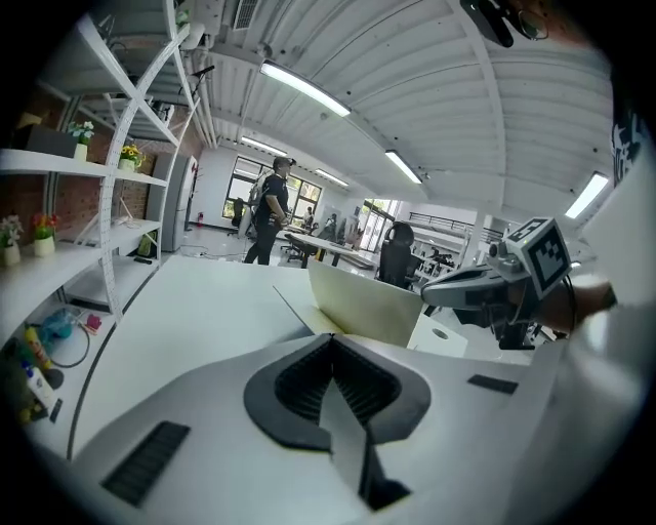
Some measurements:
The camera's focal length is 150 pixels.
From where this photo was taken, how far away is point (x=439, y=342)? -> 34.6 cm
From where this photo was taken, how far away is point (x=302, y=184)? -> 503.1 cm
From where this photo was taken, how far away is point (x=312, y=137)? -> 296.9 cm
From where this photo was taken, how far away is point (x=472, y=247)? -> 297.2 cm
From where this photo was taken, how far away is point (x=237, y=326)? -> 23.0 cm
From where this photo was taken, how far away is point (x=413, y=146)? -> 220.6 cm
